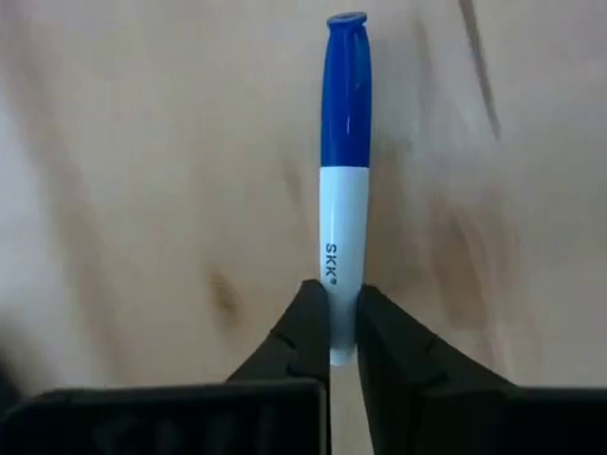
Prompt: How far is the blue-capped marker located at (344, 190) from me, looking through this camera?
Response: 95 millimeters

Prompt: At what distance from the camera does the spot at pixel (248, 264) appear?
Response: 112 millimeters

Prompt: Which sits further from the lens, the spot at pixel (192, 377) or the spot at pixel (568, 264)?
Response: the spot at pixel (192, 377)

